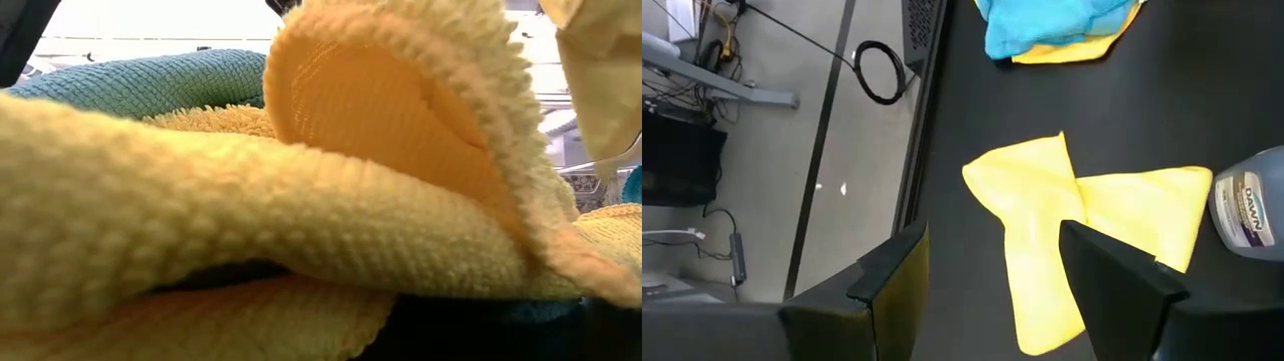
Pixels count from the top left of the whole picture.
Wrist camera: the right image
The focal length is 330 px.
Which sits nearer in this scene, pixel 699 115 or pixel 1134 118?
pixel 1134 118

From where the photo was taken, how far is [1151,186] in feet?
1.17

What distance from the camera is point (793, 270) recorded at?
1724 millimetres

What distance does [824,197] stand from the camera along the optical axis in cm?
170.9

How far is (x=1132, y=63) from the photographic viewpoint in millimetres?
404

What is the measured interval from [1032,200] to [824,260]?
1.55 meters

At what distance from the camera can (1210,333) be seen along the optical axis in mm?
48

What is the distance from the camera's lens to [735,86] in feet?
6.16

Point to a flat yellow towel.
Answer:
[1085, 221]

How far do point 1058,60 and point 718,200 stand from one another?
2.35 m

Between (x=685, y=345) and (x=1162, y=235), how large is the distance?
39.9cm

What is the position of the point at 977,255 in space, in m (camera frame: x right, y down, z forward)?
(0.020, 0.103, 0.447)

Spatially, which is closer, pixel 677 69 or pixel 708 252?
pixel 677 69

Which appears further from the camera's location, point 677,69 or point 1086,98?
point 677,69

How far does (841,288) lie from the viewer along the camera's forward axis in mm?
64

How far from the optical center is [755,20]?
217.6 cm

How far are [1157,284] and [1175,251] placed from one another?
0.34 meters

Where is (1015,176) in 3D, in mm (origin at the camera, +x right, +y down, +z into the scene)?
(64, -5, 392)
